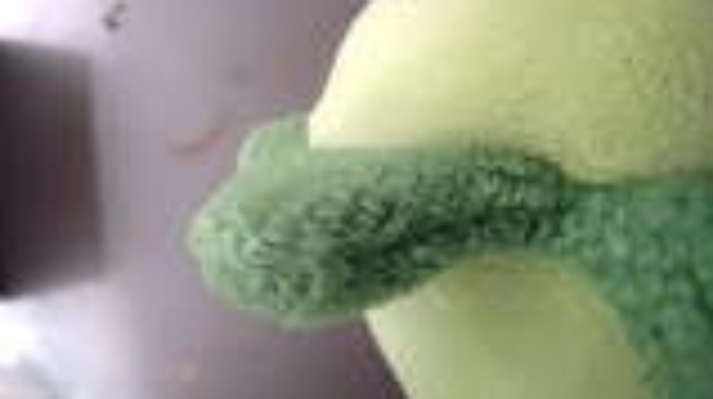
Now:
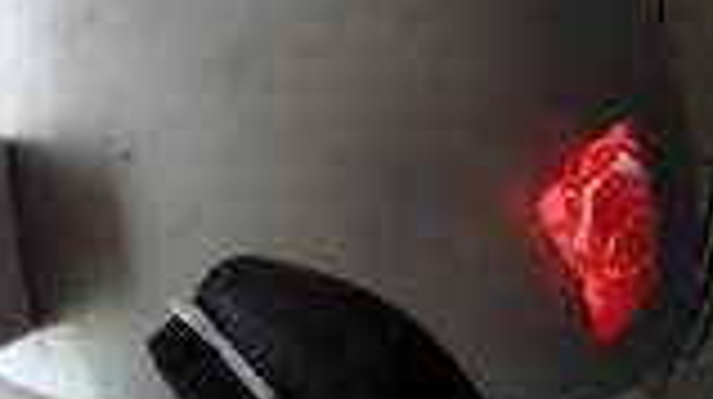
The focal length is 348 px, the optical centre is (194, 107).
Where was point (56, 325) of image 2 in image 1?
[22, 306]
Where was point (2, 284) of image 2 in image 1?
out of view
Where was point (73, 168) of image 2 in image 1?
[52, 66]
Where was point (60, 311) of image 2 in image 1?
[26, 287]
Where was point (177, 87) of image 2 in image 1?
out of view
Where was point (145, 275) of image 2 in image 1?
[139, 247]
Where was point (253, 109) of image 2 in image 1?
out of view
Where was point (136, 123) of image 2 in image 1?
out of view
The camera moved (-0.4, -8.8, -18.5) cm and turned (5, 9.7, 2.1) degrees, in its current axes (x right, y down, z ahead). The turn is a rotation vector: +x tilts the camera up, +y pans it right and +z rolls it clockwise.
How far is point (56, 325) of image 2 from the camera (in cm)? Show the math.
Match in image 1: (22, 306)
Lens distortion: too large to triangulate
Estimated depth ≈ 41.2 cm
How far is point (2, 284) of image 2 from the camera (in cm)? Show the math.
Match in image 1: out of view, so can't triangulate
Estimated depth ≈ 41.9 cm
